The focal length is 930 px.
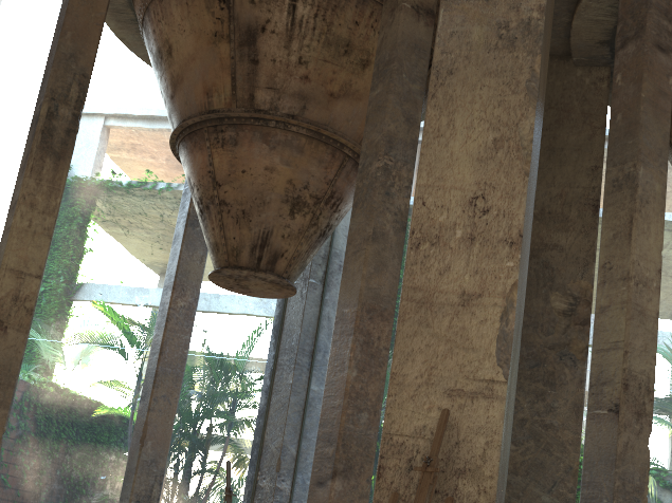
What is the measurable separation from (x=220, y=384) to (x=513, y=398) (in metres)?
35.8

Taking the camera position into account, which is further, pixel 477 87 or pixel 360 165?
pixel 360 165

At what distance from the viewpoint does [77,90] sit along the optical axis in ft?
26.0

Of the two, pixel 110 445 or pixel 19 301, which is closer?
pixel 19 301

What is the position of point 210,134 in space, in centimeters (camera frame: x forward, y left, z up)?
(831, 110, 102)

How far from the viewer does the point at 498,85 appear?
17.7 feet

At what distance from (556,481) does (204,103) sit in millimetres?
4561

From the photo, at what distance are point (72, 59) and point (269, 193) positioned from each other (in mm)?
1960

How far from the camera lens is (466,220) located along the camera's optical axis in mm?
5154

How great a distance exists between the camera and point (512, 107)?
5.34 metres

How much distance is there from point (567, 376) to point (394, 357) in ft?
12.2

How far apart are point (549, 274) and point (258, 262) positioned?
268cm

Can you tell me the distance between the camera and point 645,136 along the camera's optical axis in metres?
6.64

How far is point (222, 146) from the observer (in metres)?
8.25

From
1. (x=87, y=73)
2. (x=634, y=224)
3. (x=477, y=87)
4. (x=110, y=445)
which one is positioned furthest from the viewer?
(x=110, y=445)

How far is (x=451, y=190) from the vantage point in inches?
206

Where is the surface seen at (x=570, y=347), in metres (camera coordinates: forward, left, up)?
(8.32, -2.13, -0.87)

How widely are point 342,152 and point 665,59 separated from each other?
2833 millimetres

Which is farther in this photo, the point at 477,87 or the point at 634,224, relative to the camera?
the point at 634,224

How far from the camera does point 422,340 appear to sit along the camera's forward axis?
4.96 metres

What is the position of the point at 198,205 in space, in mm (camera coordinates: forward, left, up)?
(8610, 1257, 415)

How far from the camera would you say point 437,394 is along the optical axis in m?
4.84

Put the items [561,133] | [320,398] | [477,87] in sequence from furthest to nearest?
[320,398], [561,133], [477,87]
